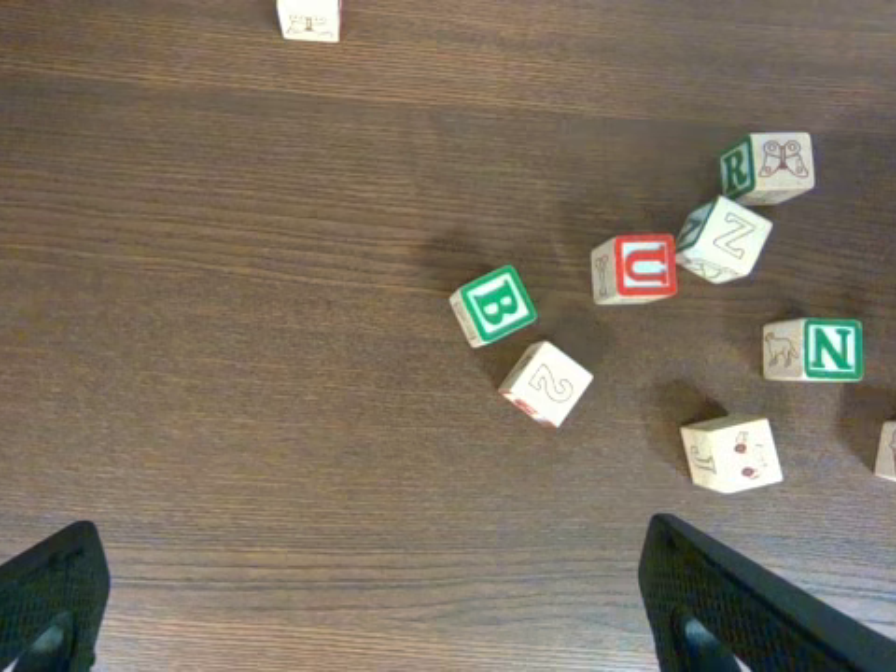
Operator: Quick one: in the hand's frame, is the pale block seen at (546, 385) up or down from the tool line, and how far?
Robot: Down 7.7 centimeters.
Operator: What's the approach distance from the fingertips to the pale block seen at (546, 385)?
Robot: 18.1 centimeters.
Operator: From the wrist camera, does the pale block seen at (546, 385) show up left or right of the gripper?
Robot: Right.
